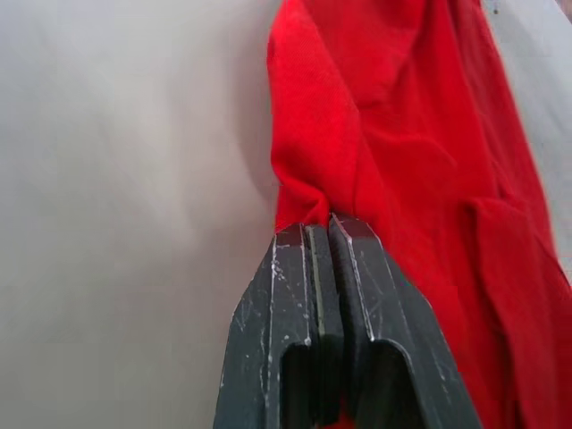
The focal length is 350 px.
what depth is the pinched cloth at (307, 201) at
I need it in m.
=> 0.093 m
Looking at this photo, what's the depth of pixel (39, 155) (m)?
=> 0.083 m
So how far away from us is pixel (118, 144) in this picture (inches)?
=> 3.7 in
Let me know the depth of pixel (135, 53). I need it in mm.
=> 106 mm
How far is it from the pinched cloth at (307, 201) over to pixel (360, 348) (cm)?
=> 4.5 cm
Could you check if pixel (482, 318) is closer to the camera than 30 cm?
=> yes
